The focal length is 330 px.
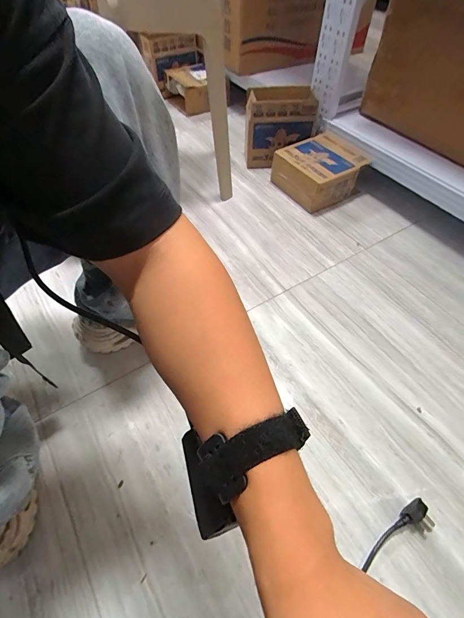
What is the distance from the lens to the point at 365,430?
22.41 inches

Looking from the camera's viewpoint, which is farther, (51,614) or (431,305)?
(431,305)

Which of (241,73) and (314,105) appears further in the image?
(241,73)

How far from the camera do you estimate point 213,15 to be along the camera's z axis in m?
0.663

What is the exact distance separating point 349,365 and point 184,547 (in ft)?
1.339

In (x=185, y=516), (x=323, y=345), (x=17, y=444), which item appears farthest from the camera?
(x=323, y=345)

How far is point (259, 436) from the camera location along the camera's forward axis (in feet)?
0.630

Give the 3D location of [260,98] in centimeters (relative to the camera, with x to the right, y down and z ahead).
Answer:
(7.8, -57.9, 92.1)

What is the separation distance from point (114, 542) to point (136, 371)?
264 mm

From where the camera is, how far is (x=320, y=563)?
168 mm

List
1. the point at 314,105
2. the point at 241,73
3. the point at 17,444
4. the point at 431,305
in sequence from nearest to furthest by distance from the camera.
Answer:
the point at 17,444 → the point at 431,305 → the point at 314,105 → the point at 241,73

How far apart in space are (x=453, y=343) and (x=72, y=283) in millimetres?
820

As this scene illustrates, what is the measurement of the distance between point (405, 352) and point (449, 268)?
30.3 centimetres

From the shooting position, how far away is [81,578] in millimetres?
447

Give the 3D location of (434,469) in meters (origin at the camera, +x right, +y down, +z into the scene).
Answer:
(0.323, 0.256, 0.533)

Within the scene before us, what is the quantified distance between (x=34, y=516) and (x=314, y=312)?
59.4 cm

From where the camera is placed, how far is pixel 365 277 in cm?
78.5

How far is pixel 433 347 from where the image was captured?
0.668m

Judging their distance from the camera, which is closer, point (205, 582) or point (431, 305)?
point (205, 582)

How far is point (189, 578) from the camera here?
17.64 inches

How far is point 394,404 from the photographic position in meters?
0.602

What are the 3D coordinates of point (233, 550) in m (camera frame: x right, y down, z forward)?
(0.003, 0.333, 0.461)

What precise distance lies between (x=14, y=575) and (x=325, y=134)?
1.177 metres
